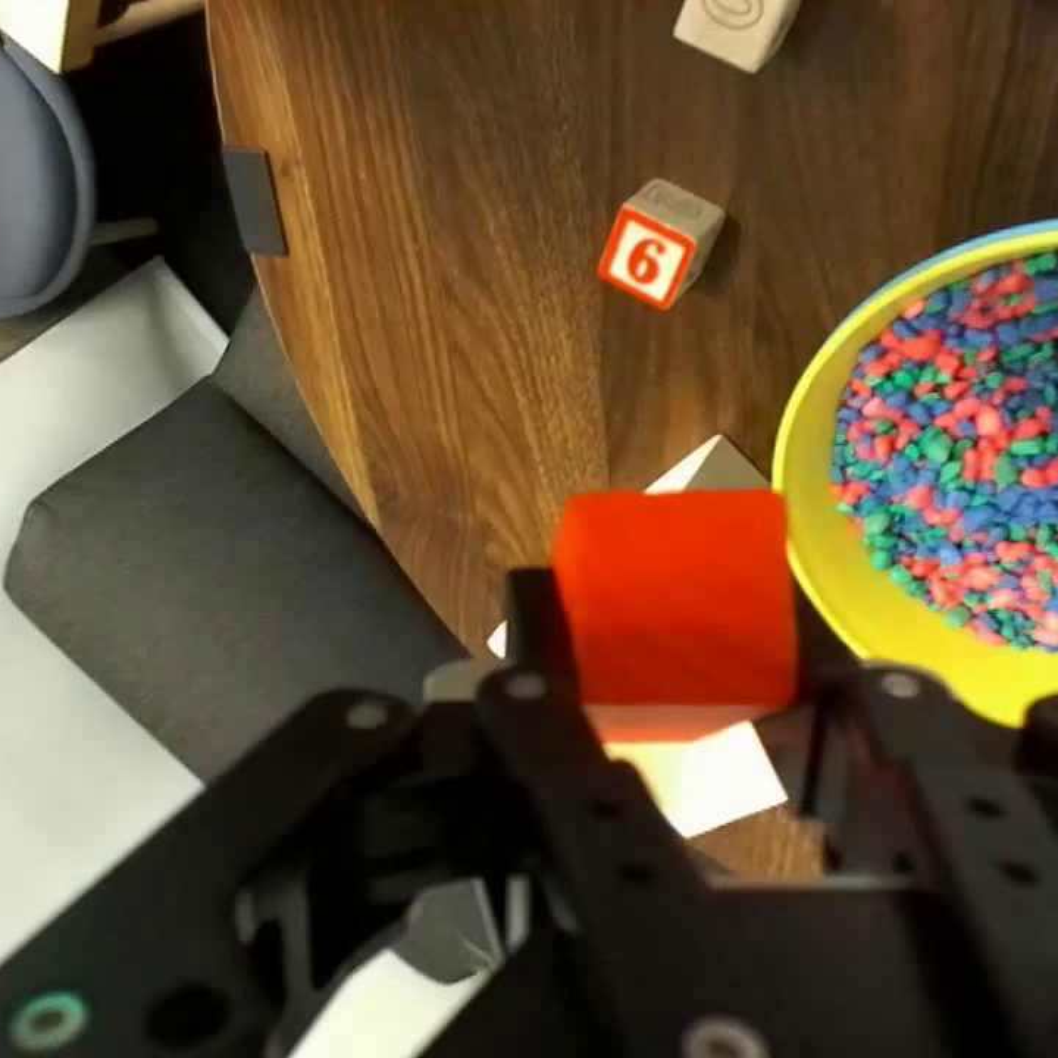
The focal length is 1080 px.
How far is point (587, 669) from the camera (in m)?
0.15
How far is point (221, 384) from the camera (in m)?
1.67
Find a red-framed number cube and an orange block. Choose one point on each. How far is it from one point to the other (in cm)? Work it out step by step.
Red-framed number cube: at (664, 229), depth ≈ 37.3 cm
Orange block: at (672, 570), depth ≈ 15.1 cm
Gap in the image plane ≈ 11.9 cm
Depth gap = 37.3 − 15.1 = 22.2 cm
Total distance = √(gap in the image plane² + depth gap²) = √(11.9² + 22.2²) = 25.2 cm
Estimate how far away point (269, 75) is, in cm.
46.0
